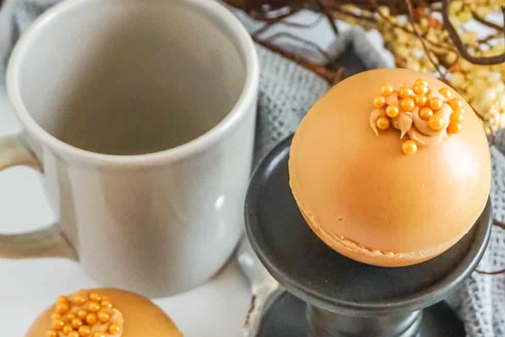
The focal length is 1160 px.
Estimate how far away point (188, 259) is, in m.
0.46
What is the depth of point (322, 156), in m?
0.35
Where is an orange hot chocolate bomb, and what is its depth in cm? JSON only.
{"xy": [391, 167], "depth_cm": 34.1}
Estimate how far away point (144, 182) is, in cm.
40.6
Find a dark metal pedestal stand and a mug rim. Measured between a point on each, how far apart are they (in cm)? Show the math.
Dark metal pedestal stand: at (354, 325), depth ≈ 41.8 cm
Mug rim: at (151, 156), depth ≈ 39.8 cm
Offset across the image ≈ 9.1 cm
Depth offset = 41.8 - 39.8 = 2.0 cm
Straight-line distance = √(offset across the image² + depth offset²) = √(9.1² + 2.0²) = 9.3 cm
